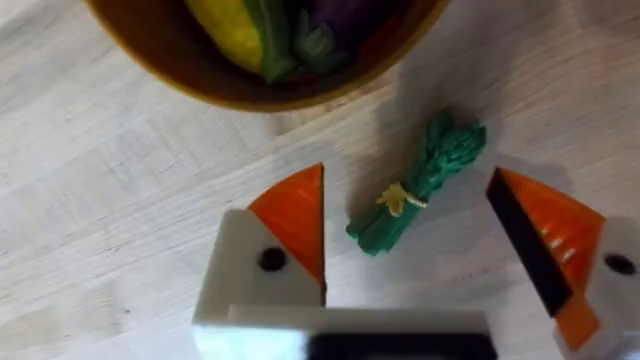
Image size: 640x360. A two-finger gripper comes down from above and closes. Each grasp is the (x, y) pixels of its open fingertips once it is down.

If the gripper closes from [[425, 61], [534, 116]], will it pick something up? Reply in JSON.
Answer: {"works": false, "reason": "misses"}

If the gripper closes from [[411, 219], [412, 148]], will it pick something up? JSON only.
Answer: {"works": false, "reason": "too_narrow"}

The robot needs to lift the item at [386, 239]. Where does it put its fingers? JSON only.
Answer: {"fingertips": [[383, 163], [440, 206]]}

